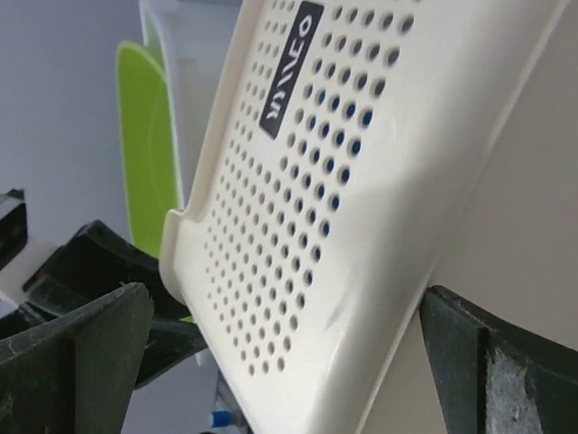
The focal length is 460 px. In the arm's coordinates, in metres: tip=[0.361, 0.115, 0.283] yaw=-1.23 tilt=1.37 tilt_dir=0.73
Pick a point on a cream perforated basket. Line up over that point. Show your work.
Cream perforated basket: pixel (464, 135)
Spot straight below the gripper: (337, 287)
Gap right in the image ≈ 0.052 m
Gap up in the image ≈ 0.036 m
Image right, in the arm's axes = (cos(yaw), sin(yaw)) = (cos(-1.23), sin(-1.23)) = (0.334, -0.942)
Image up, in the arm's axes = (-sin(yaw), cos(yaw)) = (0.942, 0.334)
Move = gap right × image right + gap up × image up = 0.052 × (0.334, -0.942) + 0.036 × (0.942, 0.334) = (0.051, -0.037) m
Goal = tip + move = (0.361, 0.115) + (0.051, -0.037) = (0.412, 0.078) m
Distance to move = √(0.051² + (-0.037)²) = 0.063 m
Lined up already (within 0.02 m)? 0.063 ≥ 0.02, so no
